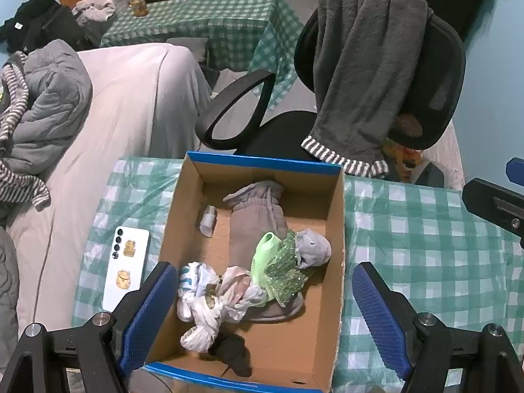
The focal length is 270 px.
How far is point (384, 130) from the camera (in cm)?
65.2
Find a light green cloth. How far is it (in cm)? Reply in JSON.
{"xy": [268, 245], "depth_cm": 34.5}
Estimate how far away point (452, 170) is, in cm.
79.2
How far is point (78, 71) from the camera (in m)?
0.90
